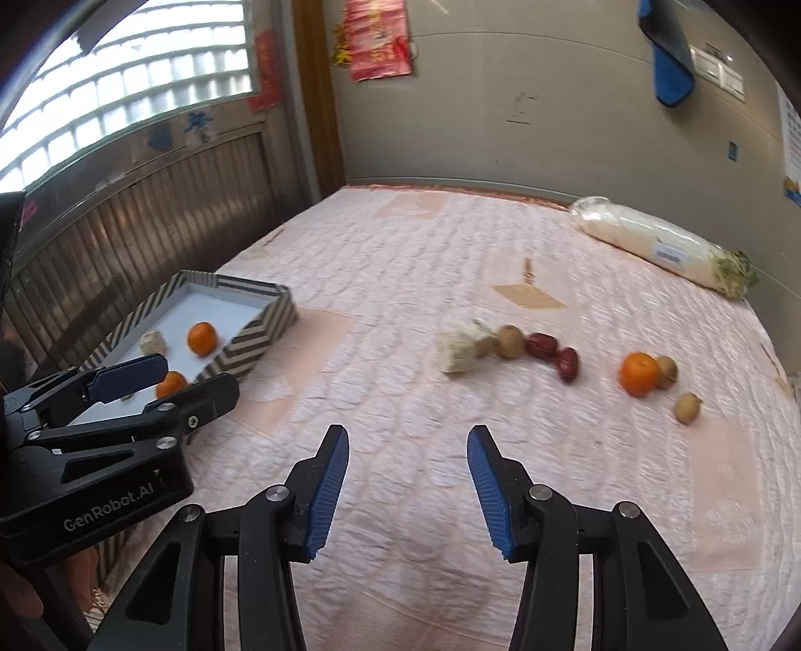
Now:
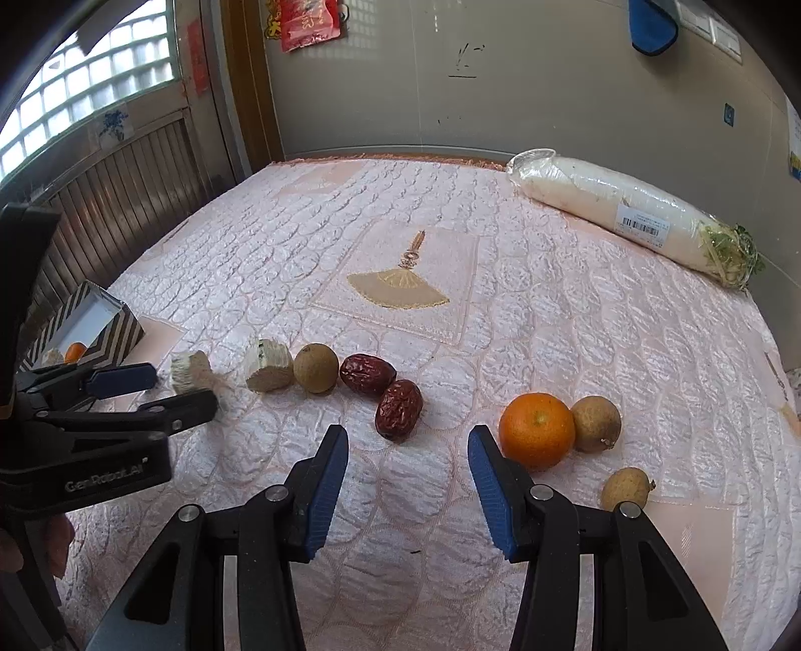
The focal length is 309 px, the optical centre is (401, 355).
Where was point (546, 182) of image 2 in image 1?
[602, 223]
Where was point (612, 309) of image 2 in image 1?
[657, 314]
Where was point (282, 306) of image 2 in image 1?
[450, 303]
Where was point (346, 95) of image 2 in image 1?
[412, 129]
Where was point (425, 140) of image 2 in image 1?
[483, 176]
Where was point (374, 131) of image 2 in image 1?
[437, 164]
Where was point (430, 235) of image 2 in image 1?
[534, 261]
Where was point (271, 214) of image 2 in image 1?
[386, 231]
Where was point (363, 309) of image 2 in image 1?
[514, 309]
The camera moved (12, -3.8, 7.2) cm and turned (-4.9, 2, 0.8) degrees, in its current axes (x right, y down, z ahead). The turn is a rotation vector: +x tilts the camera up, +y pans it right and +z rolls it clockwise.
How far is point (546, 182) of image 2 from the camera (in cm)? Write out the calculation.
Match in image 1: (602, 223)
Lens distortion: too large to triangulate
Estimated depth: about 26.2 cm
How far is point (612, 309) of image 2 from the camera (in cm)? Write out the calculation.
Match in image 1: (657, 314)
Lens distortion: too large to triangulate
Estimated depth: about 18.7 cm
